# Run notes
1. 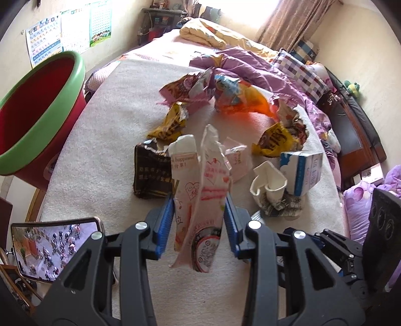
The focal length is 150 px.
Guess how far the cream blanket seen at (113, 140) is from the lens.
approx. 0.174 meters
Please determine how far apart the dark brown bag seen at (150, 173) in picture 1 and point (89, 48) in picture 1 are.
approx. 1.970 meters
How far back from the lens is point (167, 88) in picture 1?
approx. 0.190 meters
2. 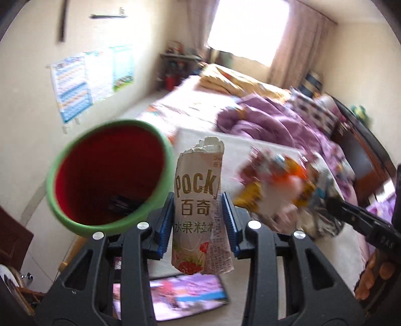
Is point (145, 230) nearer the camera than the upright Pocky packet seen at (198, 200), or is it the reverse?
point (145, 230)
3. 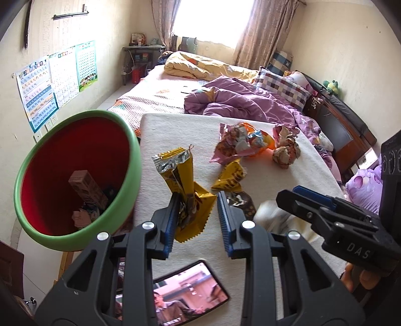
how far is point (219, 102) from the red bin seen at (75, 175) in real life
approx. 0.893 meters
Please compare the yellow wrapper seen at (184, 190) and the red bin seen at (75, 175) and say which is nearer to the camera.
the yellow wrapper
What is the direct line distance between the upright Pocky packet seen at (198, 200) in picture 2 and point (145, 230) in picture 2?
approx. 0.038 meters
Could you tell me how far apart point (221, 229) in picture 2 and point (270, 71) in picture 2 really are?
approx. 2.940 meters
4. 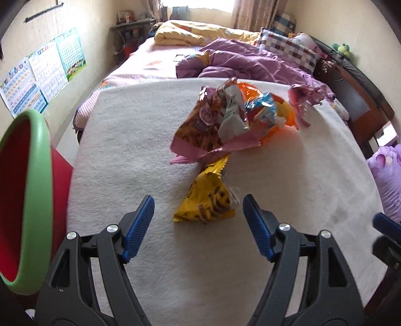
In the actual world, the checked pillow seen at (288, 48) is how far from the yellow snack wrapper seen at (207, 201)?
approx. 1.715 meters
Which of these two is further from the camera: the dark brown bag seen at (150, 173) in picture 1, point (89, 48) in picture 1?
point (89, 48) in picture 1
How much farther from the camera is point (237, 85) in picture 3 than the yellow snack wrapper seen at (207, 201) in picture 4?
1.100 meters
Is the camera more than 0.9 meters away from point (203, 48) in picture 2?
yes
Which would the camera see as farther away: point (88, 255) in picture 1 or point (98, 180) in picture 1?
point (98, 180) in picture 1
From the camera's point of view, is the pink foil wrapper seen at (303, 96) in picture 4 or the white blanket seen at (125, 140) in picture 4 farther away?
the pink foil wrapper
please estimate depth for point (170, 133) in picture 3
approx. 0.330 meters
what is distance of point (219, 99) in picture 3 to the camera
approx. 0.949 meters
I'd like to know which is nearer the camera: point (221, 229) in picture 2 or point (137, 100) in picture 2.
point (221, 229) in picture 2
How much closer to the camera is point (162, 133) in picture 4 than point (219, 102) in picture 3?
0.774 meters
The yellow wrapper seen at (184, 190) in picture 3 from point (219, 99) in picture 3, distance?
approx. 0.945 meters
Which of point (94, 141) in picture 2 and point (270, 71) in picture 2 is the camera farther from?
point (270, 71) in picture 2
